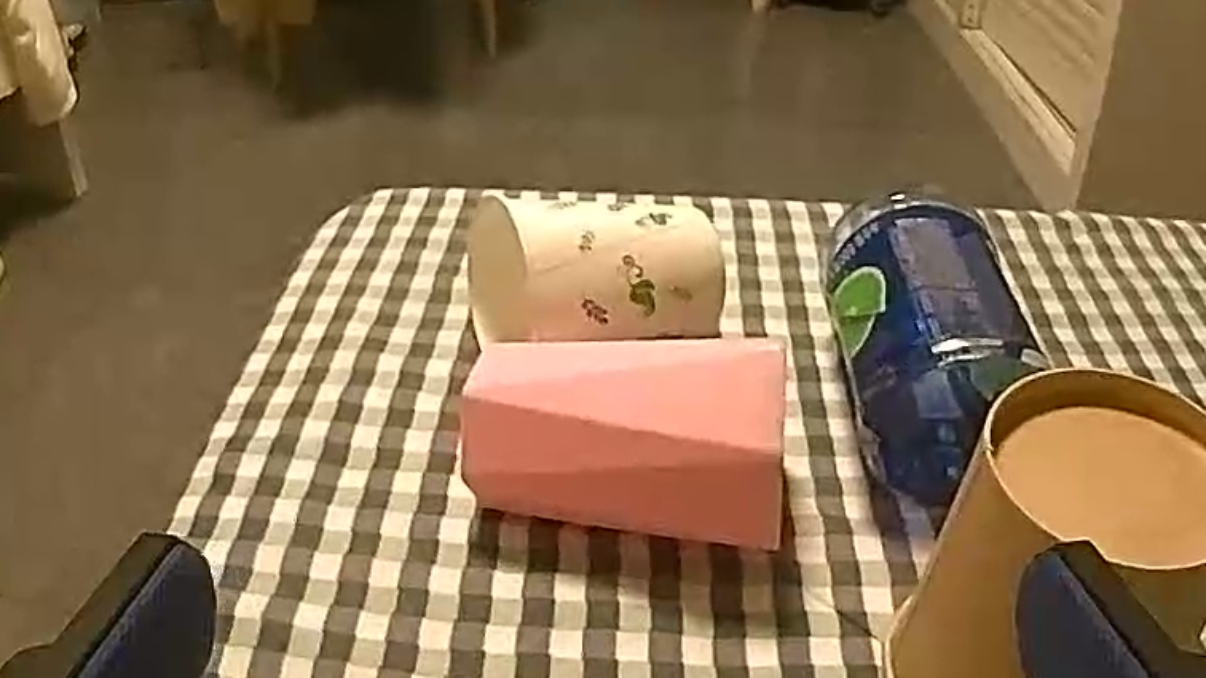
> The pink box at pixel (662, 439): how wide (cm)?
~5.4 cm
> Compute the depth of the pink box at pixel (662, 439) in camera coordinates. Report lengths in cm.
~26.8 cm
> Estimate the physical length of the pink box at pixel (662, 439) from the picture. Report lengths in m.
~0.094 m
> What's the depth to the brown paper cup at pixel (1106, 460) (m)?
~0.217 m
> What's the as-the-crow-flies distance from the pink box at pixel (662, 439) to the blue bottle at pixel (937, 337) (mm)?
~91 mm
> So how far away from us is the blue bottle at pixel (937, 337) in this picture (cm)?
~28.7 cm
